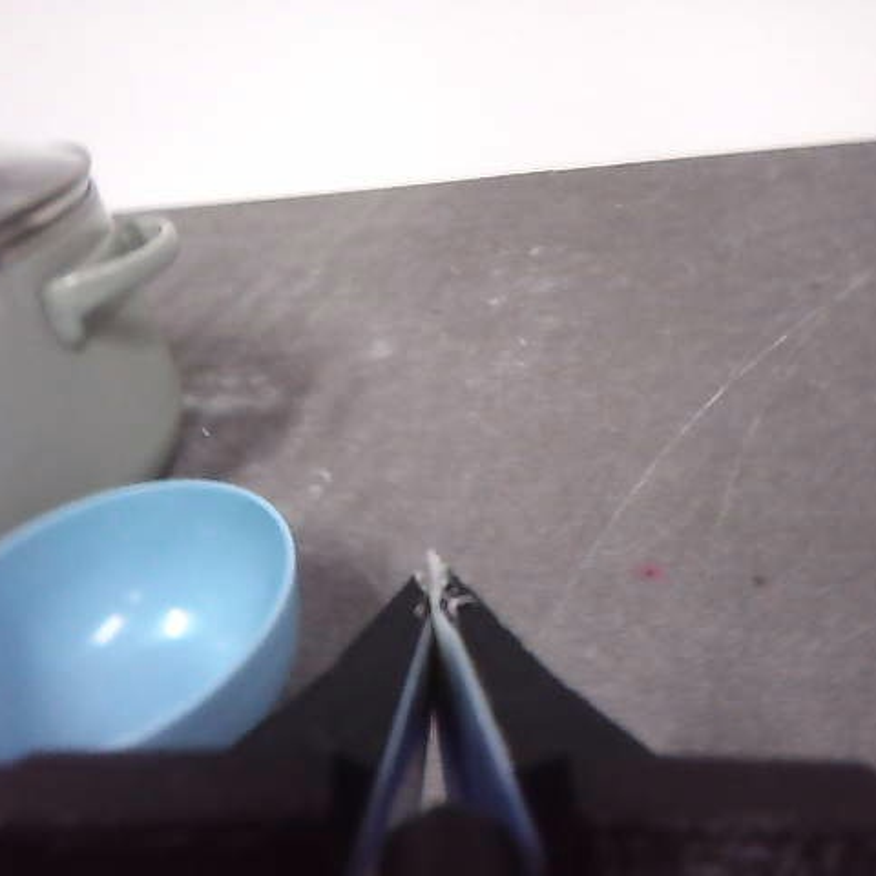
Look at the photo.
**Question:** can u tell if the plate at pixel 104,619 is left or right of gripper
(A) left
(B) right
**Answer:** (A) left

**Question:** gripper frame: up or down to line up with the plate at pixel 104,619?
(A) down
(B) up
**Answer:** (A) down

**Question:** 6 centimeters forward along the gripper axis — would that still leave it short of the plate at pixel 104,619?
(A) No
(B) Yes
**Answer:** (B) Yes

